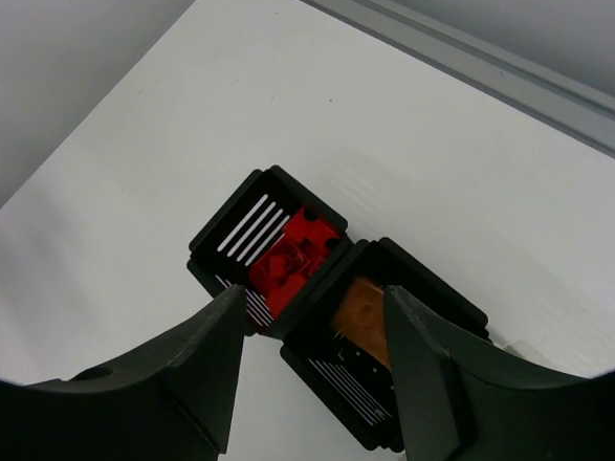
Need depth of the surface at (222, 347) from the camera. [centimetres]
11.2cm or so.
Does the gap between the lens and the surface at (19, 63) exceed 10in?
yes
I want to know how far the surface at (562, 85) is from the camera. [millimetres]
329mm, roughly.
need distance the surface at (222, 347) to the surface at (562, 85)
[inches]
approx 13.8in
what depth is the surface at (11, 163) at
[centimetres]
I'd say 59.1cm.
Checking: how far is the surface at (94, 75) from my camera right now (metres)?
About 0.593m from the camera.
